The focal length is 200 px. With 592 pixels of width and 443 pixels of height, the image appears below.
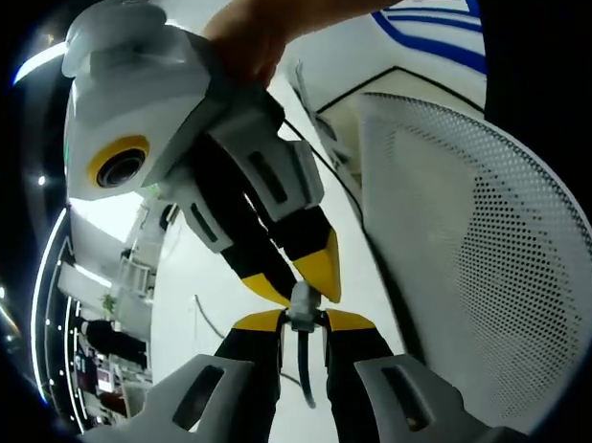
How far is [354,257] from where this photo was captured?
1.067ft

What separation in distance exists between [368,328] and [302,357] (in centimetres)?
5.2

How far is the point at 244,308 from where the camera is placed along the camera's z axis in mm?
429

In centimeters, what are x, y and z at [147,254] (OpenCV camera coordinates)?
(-246.7, 54.5, 265.5)

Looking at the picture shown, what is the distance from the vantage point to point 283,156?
8.0cm

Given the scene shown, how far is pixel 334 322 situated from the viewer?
0.291ft

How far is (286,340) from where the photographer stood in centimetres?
32.8

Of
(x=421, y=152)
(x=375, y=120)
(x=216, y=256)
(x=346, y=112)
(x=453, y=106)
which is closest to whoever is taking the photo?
(x=421, y=152)

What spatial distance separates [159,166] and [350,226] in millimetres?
327

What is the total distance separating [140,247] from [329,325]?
3.592m

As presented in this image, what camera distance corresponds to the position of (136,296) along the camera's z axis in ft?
3.298

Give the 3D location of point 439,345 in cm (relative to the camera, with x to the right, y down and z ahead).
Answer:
(18.7, 16.6, 17.9)

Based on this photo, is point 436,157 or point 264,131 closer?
point 264,131

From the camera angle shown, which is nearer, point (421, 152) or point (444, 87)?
point (421, 152)

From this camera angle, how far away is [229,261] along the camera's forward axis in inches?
4.67

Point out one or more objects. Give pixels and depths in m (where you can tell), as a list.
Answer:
- cable (306, 372)
- gland (301, 302): 0.110 m

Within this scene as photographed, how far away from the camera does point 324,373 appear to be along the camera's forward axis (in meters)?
0.256

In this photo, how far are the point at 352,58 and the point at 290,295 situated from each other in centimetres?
225.7
